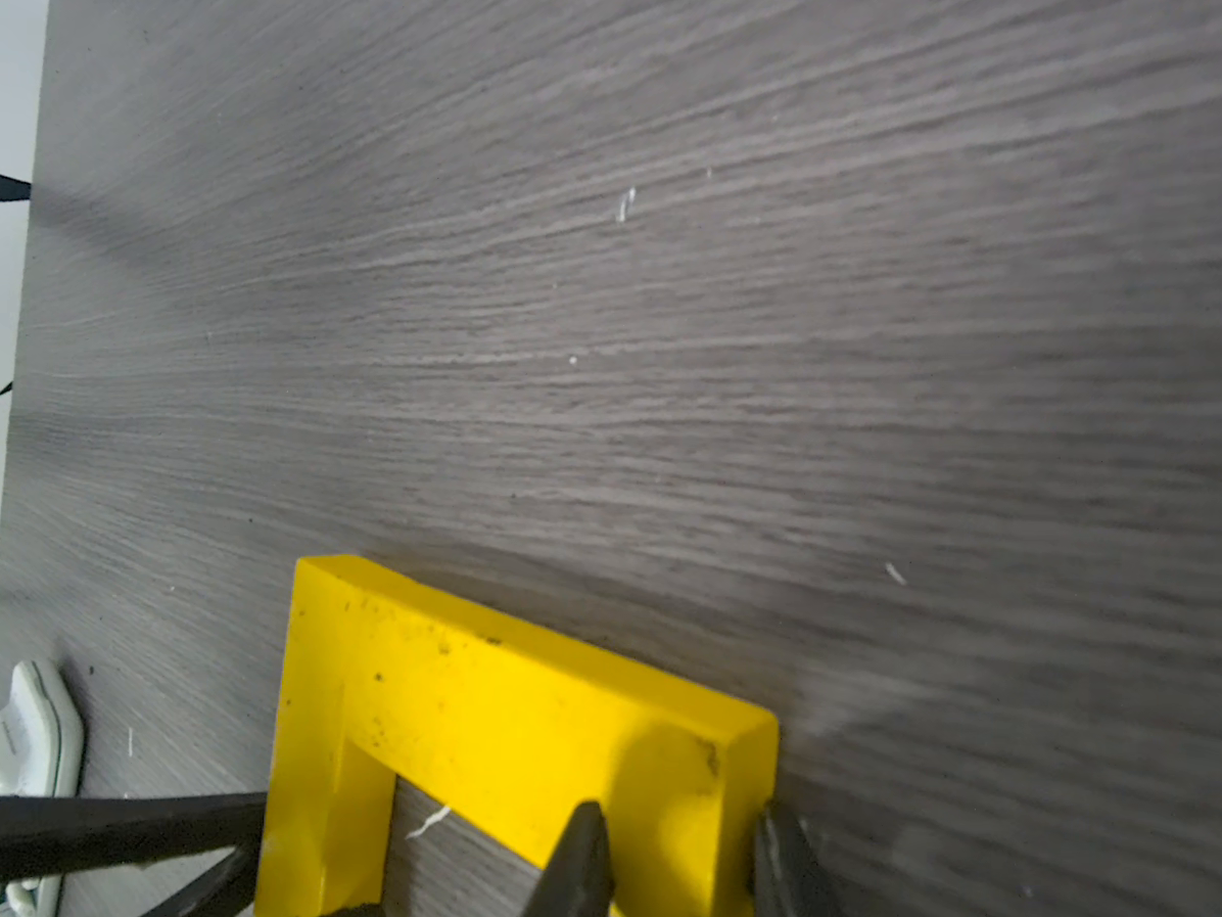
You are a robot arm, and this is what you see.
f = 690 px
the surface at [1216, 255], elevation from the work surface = 0.0 centimetres
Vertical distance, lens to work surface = 9.0 centimetres
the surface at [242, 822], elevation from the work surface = 2.2 centimetres
